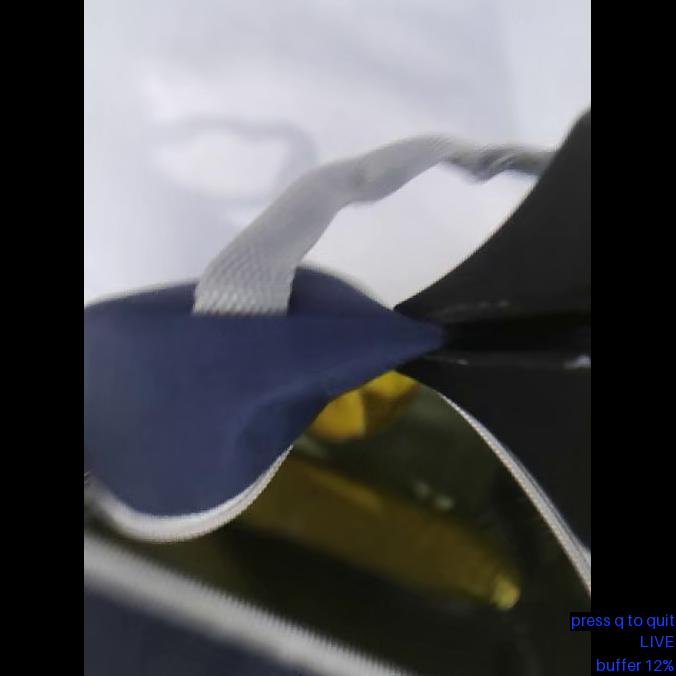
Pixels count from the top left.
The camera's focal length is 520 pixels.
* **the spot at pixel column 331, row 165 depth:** 33 centimetres
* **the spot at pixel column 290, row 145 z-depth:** 34 centimetres
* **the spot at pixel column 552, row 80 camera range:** 31 centimetres
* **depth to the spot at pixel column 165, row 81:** 34 centimetres
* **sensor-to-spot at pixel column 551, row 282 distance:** 6 centimetres
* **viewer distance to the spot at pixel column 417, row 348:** 10 centimetres
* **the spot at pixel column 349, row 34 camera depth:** 32 centimetres
